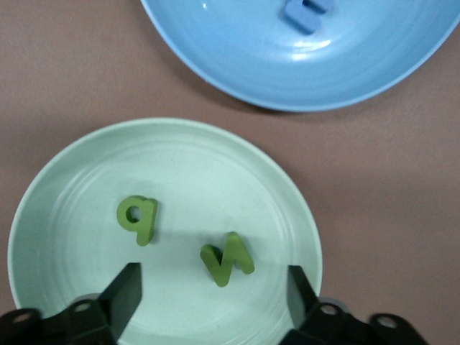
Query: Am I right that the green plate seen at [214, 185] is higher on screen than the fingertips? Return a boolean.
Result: True
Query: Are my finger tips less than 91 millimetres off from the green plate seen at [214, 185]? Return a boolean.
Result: True
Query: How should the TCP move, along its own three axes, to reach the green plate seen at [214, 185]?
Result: Left: 2 millimetres; up: 54 millimetres; forward: 28 millimetres
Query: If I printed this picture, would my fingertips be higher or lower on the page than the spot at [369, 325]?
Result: Higher
